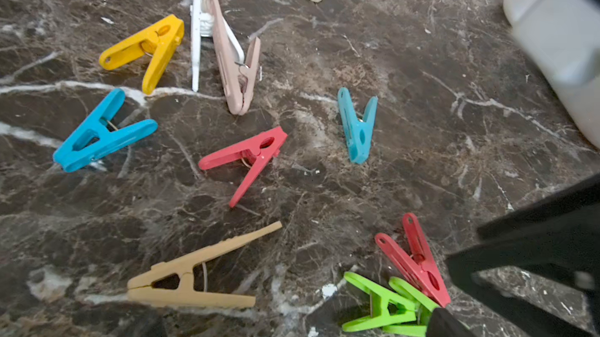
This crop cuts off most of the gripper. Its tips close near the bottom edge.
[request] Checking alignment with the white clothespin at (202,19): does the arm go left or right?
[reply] Pretty sure it's left.
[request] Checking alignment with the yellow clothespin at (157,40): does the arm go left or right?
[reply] Pretty sure it's left.
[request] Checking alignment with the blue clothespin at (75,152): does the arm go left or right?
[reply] Pretty sure it's left.
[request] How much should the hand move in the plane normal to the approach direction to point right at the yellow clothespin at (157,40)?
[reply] It's 8.5 cm to the left and 7.3 cm up.
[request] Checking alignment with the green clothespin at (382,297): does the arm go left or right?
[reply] Pretty sure it's right.
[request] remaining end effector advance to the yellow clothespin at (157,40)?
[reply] Around 13.0 cm to go.
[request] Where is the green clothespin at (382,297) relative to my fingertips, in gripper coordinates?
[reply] The TCP reaches the green clothespin at (382,297) after a tool-frame translation of 5.2 cm to the right, 5.2 cm down and 5.4 cm forward.
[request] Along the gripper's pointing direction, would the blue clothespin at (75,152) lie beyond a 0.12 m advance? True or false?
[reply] false
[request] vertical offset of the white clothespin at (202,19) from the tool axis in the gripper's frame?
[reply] The TCP, moving up or down in the gripper's frame to center on the white clothespin at (202,19), needs to go 8.3 cm up.
